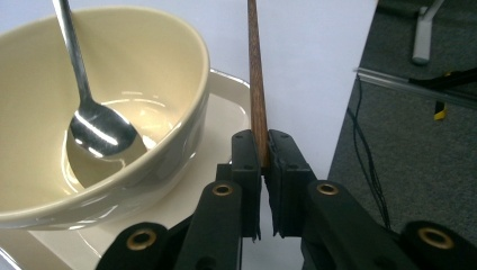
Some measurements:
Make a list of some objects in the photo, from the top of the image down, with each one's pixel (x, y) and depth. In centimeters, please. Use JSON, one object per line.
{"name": "cream bowl", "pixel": [151, 66], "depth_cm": 15.4}
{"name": "cream tray", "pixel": [227, 114], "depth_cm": 17.6}
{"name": "metal spoon", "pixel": [101, 142], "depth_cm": 12.0}

